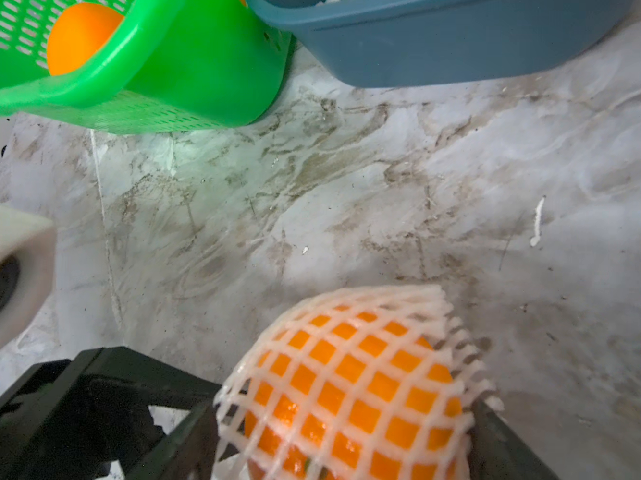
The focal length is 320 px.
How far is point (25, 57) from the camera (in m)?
0.25
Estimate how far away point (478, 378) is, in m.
0.13
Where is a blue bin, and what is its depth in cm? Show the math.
Pixel: (480, 24)
Edge pixels: (261, 18), (621, 18)
Size in pixels = 621 − 261 = 360 px
Physical size ≈ 13.2 cm
Distance = focal length × physical size ÷ size in pixels = 320 × 13.2 ÷ 360 = 11.7 cm
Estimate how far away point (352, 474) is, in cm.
7.4
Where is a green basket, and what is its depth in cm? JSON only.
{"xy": [186, 68], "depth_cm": 15.2}
